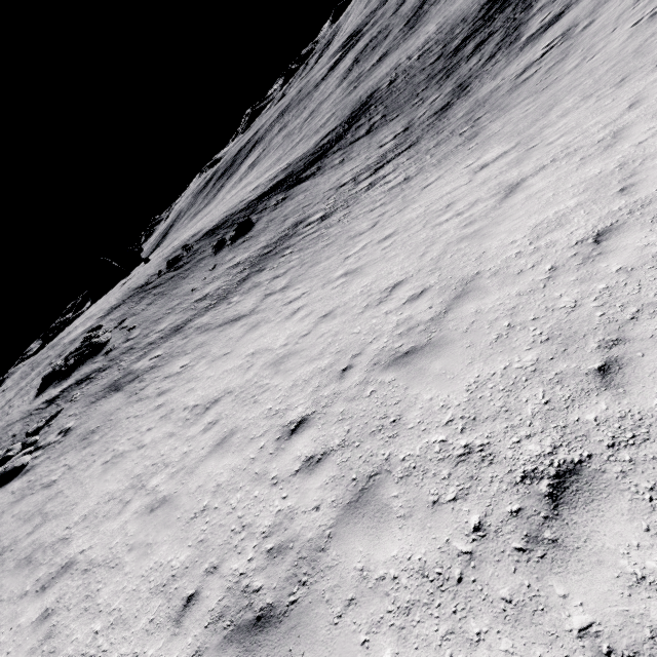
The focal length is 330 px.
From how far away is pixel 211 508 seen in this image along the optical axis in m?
5.65

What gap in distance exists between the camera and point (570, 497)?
2.85m

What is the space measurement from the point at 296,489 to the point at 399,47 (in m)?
52.3

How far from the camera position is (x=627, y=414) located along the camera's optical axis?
10.1 feet

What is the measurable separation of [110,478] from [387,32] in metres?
70.0

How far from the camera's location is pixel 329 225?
1883cm

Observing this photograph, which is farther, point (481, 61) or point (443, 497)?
point (481, 61)

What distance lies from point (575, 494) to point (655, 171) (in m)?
5.94

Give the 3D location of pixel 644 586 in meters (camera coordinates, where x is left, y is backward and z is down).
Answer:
(-2.14, -2.23, 1.75)

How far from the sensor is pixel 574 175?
719cm

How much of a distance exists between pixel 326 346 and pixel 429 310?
2.60m

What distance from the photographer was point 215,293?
20125 mm

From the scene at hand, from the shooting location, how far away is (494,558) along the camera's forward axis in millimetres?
2844

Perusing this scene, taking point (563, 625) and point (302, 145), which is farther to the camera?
point (302, 145)

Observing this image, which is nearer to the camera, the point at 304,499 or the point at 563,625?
the point at 563,625

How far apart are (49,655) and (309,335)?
7391 mm

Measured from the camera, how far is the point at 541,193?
24.7ft

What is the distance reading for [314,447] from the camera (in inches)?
212

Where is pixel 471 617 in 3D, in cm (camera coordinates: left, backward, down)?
(-115, -264, 232)

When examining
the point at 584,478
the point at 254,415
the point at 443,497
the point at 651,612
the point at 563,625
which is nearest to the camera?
the point at 651,612

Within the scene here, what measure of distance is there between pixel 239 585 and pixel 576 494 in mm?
3986

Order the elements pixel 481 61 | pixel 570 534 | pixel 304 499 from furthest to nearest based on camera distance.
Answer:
pixel 481 61 → pixel 304 499 → pixel 570 534

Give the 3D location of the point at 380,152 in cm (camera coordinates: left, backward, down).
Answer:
(-370, -2342, -1255)
